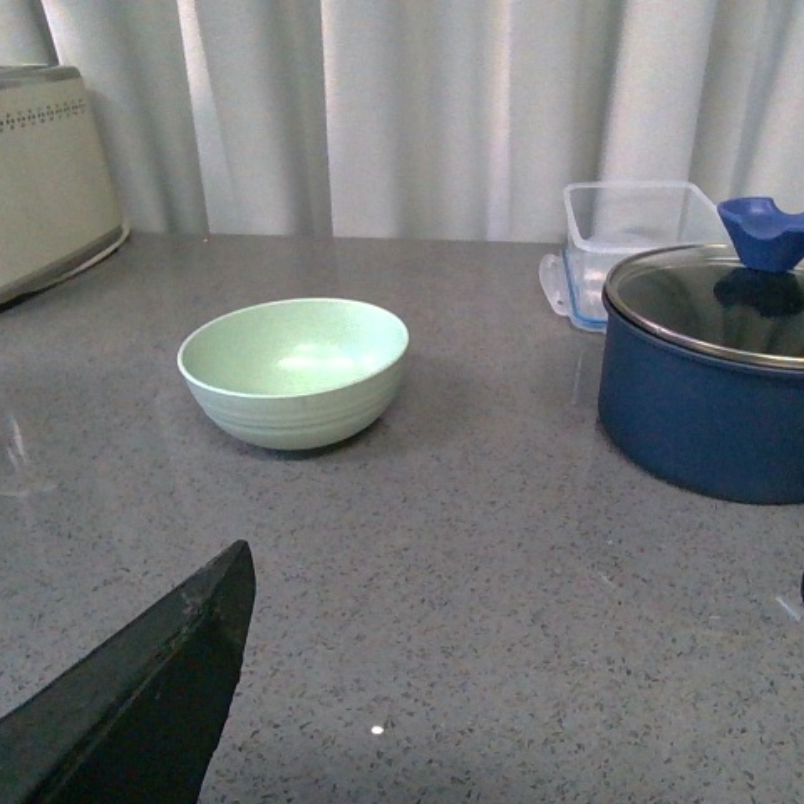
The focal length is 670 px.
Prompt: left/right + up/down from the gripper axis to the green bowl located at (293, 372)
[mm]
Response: left 122 and down 134

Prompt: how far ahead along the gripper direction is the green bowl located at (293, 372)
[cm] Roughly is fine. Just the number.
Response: 33

